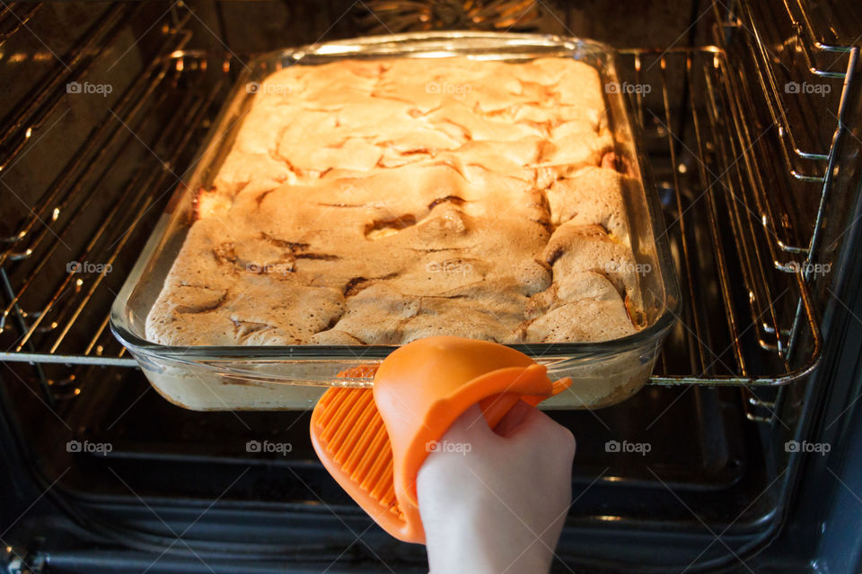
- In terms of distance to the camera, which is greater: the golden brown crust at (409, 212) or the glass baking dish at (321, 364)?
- the golden brown crust
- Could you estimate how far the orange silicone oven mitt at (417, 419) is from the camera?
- 52.0 centimetres
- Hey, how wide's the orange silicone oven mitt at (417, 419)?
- 9.4 centimetres
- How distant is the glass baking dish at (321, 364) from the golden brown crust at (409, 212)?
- 15.2 centimetres
